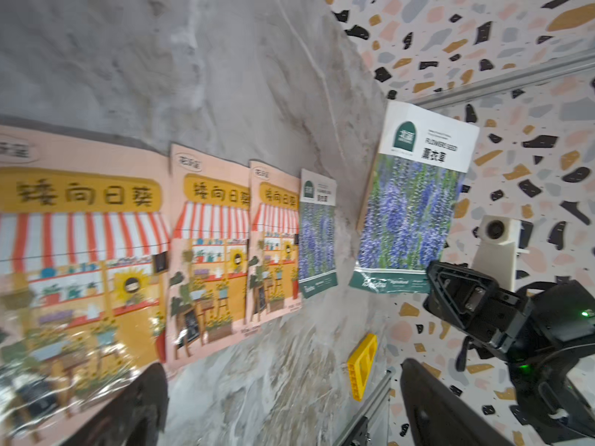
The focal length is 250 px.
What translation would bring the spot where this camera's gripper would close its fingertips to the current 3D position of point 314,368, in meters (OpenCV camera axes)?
(0.031, 0.173, 0.316)

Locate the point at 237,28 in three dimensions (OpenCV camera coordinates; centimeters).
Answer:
(-6.5, -19.3, 27.1)

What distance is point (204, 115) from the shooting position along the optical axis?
0.772ft

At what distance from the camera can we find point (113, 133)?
0.564 ft

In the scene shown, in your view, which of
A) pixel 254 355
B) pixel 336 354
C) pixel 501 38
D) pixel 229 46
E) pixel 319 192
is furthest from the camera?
pixel 501 38

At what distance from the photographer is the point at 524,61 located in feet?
1.96

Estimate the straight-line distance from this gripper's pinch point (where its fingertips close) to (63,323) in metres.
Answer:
0.15

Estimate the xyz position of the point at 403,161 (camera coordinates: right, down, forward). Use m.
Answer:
(0.109, -0.058, 0.266)

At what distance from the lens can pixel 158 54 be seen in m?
0.20

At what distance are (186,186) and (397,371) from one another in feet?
2.61

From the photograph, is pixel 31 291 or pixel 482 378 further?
pixel 482 378

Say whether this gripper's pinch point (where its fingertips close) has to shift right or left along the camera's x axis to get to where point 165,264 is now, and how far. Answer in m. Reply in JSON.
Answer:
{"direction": "left", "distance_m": 0.104}

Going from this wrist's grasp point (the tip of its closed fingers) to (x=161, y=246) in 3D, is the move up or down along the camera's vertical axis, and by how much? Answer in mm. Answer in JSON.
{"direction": "up", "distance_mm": 35}

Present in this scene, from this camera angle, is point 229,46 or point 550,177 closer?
point 229,46

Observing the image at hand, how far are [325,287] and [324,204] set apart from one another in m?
0.14

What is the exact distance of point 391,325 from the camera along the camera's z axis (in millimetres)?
765

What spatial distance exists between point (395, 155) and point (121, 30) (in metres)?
0.25

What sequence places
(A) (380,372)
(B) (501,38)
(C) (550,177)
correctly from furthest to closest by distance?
(A) (380,372) > (C) (550,177) > (B) (501,38)

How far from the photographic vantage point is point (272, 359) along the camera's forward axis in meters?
0.32

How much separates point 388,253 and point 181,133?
231 millimetres

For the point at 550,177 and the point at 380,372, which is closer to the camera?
the point at 550,177

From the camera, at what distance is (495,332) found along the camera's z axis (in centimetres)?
26.3

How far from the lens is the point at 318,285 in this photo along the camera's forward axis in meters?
0.42

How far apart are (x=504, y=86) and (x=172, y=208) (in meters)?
0.81

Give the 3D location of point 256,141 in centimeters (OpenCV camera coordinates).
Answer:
(-4.9, -8.9, 29.5)

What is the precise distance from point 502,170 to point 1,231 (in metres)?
0.86

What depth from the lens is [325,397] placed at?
0.45m
